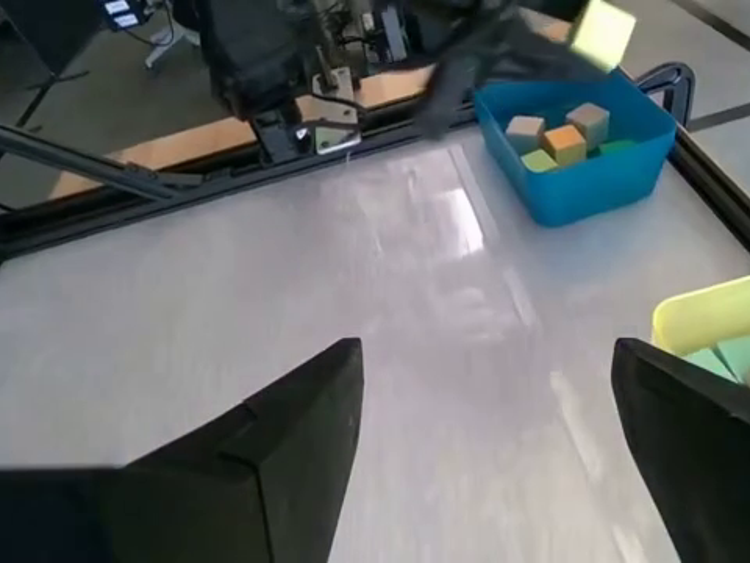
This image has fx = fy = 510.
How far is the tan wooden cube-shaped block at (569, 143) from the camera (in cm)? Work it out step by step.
True size ≈ 3.4 cm
Edges: (548, 154), (582, 137)
Apparent size = √((582 - 548)² + (154 - 137)²) = 38 px
Distance = focal length · true size / apparent size = 510 · 3.4 / 38 = 45.6 cm
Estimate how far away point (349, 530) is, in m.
0.309
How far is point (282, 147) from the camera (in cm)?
55.9
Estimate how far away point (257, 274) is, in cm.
48.5
